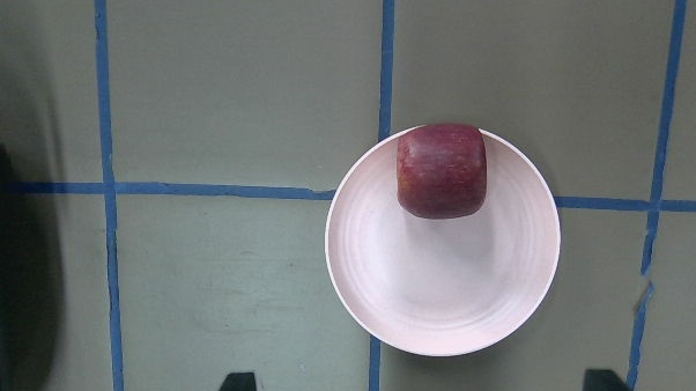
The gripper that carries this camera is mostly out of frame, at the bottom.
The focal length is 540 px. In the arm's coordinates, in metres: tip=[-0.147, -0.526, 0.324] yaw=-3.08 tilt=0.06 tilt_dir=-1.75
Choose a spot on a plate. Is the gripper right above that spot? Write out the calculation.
Plate: at (441, 290)
Going straight down, the gripper lands at: (396, 243)
Offset right in the image ≈ 0.039 m
Offset up in the image ≈ -0.043 m
Image right, in the arm's axes = (cos(yaw), sin(yaw)) = (cos(-3.08), sin(-3.08)) = (-0.998, -0.062)
Image up, in the arm's axes = (-sin(yaw), cos(yaw)) = (0.062, -0.998)
Move = offset right · image right + offset up · image up = 0.039 · (-0.998, -0.062) + (-0.043) · (0.062, -0.998) = (-0.042, 0.040) m
New position = tip + move = (-0.147, -0.526) + (-0.042, 0.040) = (-0.189, -0.486) m
Distance to move = √((-0.042)² + 0.040²) = 0.058 m
Lined up (within 0.02 m)? 0.058 ≥ 0.02, so no
